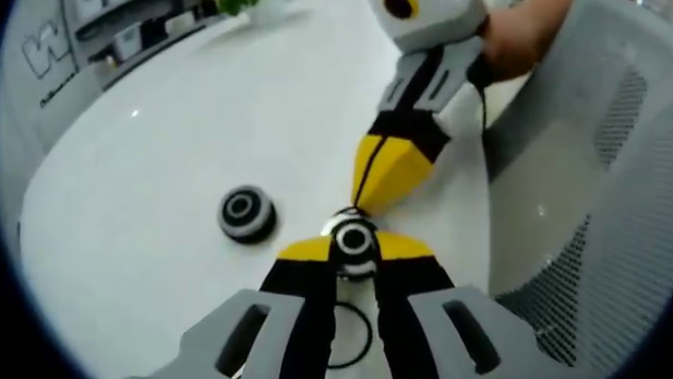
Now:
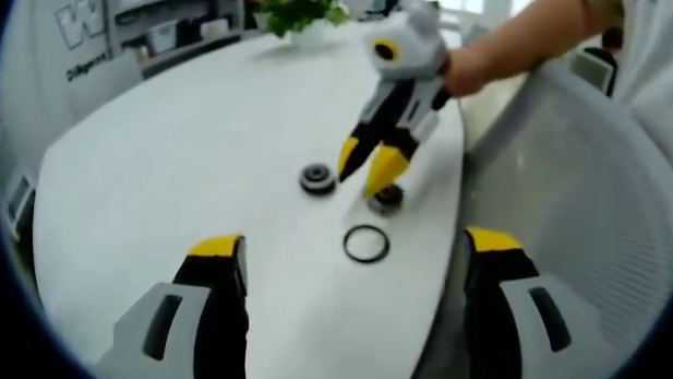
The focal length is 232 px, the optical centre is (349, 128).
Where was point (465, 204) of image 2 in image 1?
[494, 216]
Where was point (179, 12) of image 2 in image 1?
[141, 14]
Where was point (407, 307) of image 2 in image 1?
out of view
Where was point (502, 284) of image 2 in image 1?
on the gripper
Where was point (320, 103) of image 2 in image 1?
[269, 83]
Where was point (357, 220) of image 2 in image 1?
hidden
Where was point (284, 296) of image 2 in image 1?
out of view
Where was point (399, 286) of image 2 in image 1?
out of view
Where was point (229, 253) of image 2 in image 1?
on the gripper
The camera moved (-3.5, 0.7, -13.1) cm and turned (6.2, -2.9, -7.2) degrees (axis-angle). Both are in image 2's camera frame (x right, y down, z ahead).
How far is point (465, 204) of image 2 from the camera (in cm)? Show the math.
Same point in image 1: (494, 216)
Lens distortion: too large to triangulate
Depth by eye: about 28.3 cm
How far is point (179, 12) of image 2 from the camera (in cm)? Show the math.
Same point in image 1: (141, 14)
Lens distortion: too large to triangulate
Depth by eye: about 183.5 cm
